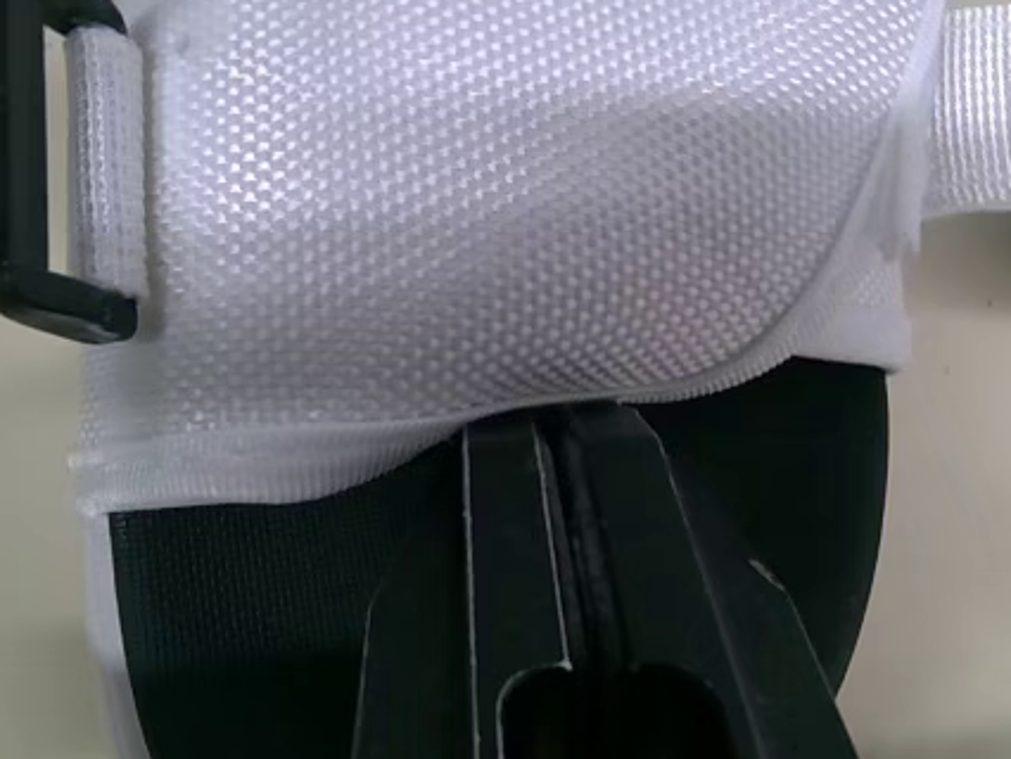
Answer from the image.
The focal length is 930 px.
the white strap at (105,62) range from camera: 8.1 centimeters
the white strap at (105,62) end-to-end length: 2.3 centimeters
